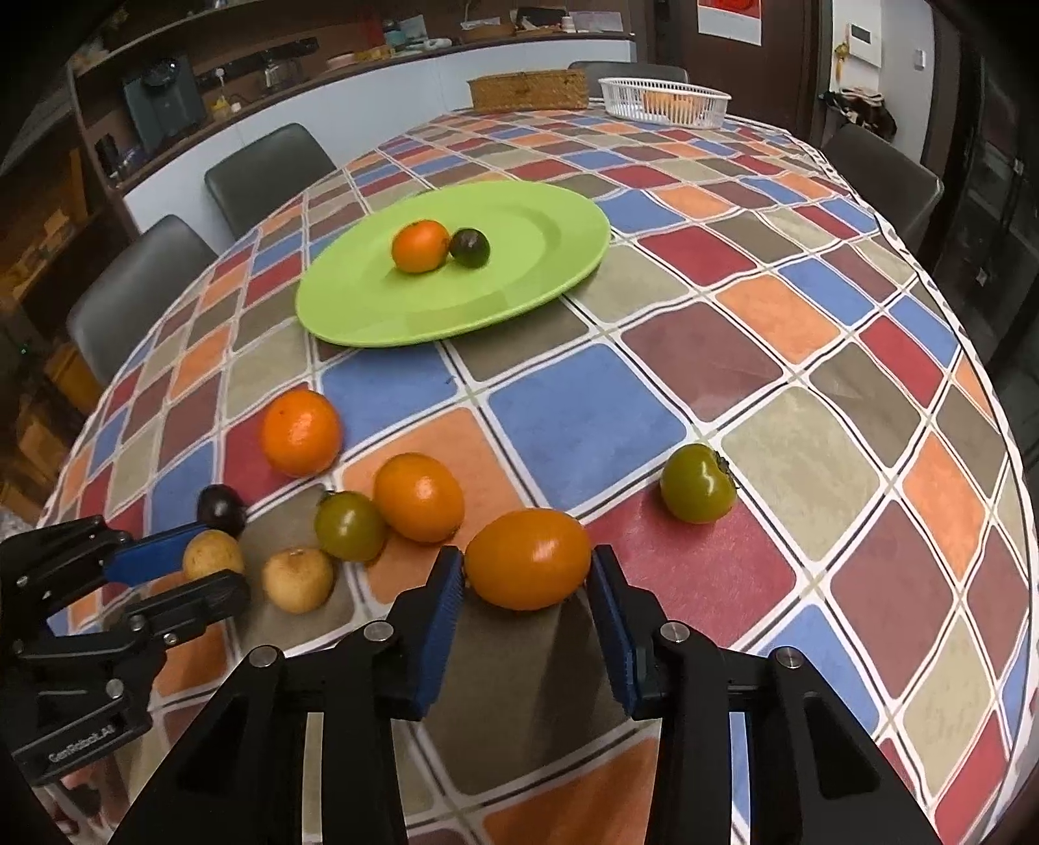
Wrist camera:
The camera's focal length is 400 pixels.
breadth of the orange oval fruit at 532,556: 37 millimeters
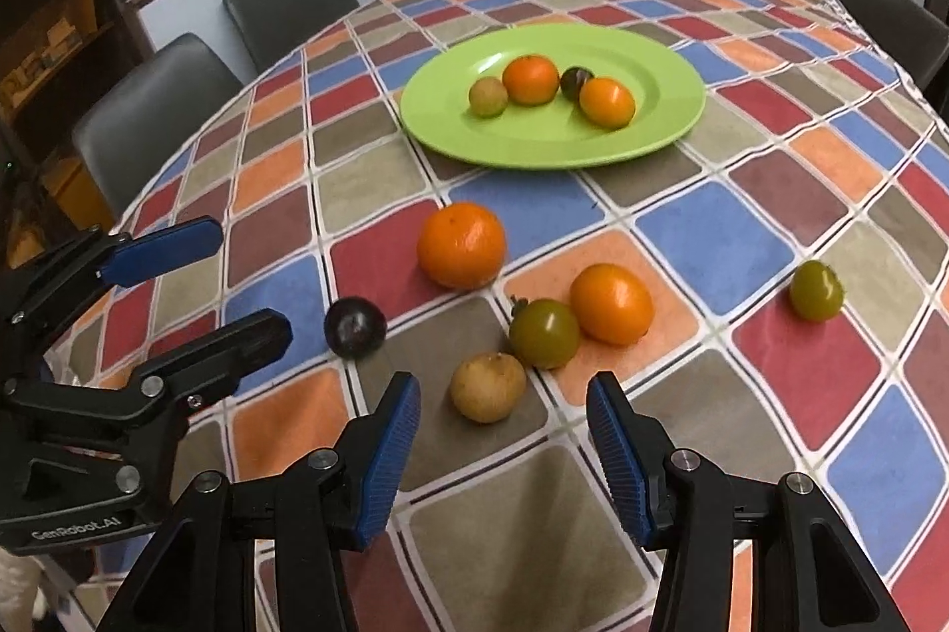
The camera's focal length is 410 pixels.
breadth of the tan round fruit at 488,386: 24 millimeters
